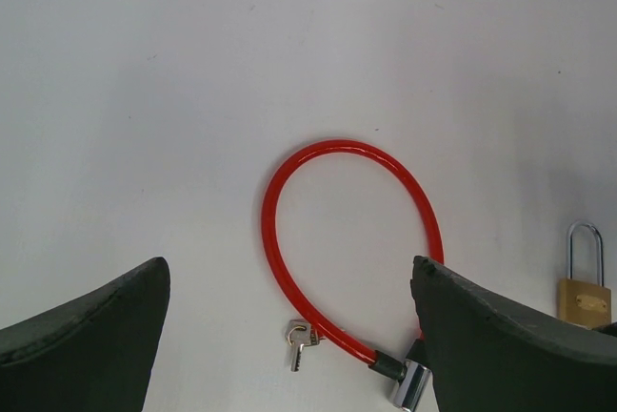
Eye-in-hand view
With fingertips that can travel 300mm in a straight line, would the gripper manage to reach the brass padlock near (585, 298)? (yes/no)
no
is the key near (302, 335) close enough for the fingertips if they can only reach 90mm? (yes/no)
no
